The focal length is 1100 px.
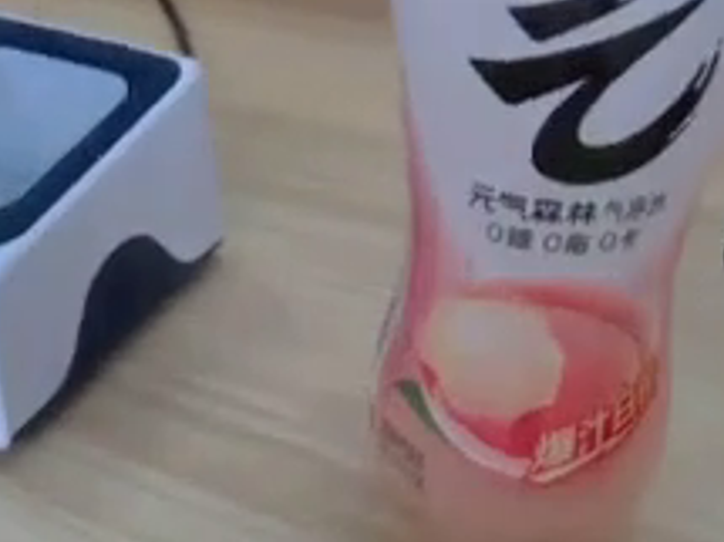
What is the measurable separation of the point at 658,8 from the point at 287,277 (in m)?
0.201

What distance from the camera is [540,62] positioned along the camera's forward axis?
175 millimetres

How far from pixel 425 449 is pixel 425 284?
4.1cm

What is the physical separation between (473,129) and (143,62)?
16.0cm

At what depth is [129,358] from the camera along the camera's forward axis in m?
0.325

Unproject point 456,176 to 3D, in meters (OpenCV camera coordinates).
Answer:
(0.016, -0.017, 0.199)

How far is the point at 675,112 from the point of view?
184mm

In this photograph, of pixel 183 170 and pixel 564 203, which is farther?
pixel 183 170

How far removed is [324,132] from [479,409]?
8.52 inches

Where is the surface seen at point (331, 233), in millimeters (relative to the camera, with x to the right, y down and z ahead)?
(-11, -12, 374)

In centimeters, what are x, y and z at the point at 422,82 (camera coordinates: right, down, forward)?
(1.0, -3.2, 19.1)

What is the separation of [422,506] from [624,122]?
0.110m

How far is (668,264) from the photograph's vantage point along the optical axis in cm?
21.6

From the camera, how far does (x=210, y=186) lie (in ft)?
1.113

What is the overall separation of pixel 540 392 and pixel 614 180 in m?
0.052

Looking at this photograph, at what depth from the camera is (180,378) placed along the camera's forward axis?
0.319 m

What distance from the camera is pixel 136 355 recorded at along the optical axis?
1.070ft

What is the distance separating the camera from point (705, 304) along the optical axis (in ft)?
1.137

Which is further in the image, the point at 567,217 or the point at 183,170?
the point at 183,170

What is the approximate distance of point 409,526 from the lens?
27.9cm

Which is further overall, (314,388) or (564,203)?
(314,388)
